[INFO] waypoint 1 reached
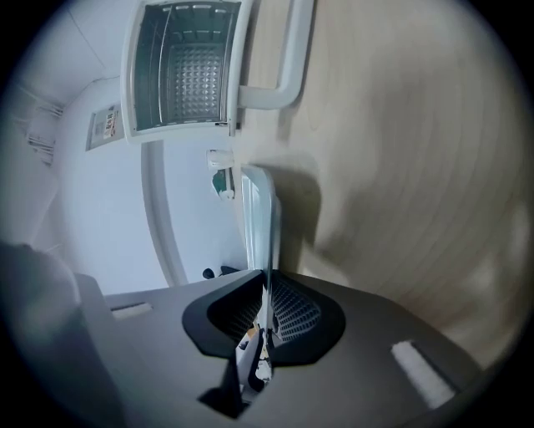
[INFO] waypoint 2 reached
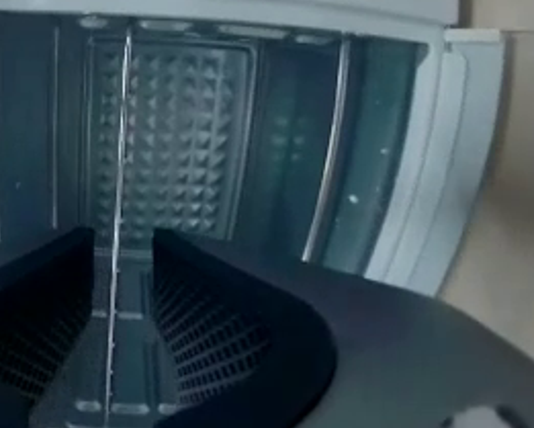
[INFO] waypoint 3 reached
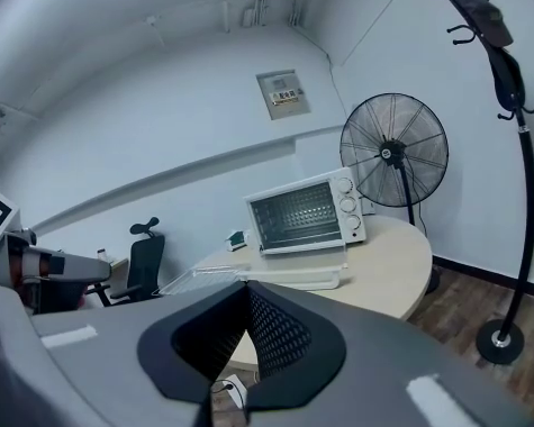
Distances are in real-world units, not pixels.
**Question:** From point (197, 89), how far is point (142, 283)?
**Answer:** 1853 millimeters.

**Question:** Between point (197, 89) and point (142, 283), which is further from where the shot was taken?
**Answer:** Point (197, 89).

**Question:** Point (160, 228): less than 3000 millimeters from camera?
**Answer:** Yes.

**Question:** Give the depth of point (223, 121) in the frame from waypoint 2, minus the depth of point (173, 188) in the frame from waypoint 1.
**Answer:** -615 millimeters.

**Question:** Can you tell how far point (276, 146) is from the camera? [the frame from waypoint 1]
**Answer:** 133 millimeters.

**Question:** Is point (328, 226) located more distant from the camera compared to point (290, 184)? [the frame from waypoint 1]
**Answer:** No.

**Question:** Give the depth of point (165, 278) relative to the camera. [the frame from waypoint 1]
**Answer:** 919 millimeters.

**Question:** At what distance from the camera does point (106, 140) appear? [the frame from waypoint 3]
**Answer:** 1220 millimeters.

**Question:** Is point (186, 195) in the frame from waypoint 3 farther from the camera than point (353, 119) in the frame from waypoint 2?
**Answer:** Yes.

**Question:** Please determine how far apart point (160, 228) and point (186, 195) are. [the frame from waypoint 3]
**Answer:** 435 millimeters.

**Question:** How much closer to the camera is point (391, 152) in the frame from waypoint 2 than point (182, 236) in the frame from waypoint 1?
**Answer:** 873 millimeters.

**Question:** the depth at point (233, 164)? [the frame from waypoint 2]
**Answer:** 395 millimeters.

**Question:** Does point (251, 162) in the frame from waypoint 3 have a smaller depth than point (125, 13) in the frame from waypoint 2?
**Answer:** No.

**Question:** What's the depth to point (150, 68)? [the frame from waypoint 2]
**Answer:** 303 millimeters.

